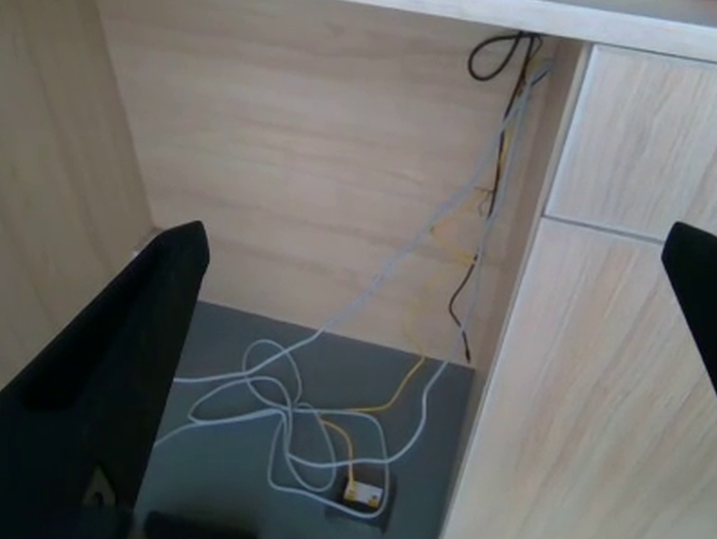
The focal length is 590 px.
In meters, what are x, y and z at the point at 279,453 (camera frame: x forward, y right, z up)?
(1.161, -0.153, -0.350)

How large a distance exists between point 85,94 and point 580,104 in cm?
91.5

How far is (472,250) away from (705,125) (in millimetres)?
745

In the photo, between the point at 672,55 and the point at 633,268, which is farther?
the point at 633,268

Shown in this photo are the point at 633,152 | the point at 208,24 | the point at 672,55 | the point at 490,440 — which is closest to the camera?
the point at 672,55

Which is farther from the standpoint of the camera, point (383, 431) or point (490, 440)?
point (383, 431)

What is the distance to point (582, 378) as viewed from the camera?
0.50 meters

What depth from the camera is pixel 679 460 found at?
53.8 cm

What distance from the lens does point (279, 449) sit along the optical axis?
1164mm

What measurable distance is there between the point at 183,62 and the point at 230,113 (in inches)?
4.32

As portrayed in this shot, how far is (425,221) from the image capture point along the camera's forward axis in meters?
1.07

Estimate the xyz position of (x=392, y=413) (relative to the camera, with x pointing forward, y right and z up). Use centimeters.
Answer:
(120.6, 6.8, -28.7)

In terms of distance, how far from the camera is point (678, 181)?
1.180 feet

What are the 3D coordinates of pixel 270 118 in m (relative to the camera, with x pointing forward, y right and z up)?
(1.035, -0.153, 0.261)

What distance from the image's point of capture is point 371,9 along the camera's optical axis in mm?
862

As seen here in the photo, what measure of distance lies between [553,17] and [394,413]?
0.98 m

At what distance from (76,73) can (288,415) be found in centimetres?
72.1

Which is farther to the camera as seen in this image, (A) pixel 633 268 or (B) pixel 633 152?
(A) pixel 633 268

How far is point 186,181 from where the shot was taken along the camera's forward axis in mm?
1197

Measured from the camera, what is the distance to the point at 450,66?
873mm

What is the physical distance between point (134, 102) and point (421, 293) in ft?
2.11

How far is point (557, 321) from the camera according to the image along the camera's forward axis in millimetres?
470

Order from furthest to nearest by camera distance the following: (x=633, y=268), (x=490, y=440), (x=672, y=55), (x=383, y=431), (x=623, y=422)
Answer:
(x=383, y=431)
(x=490, y=440)
(x=623, y=422)
(x=633, y=268)
(x=672, y=55)
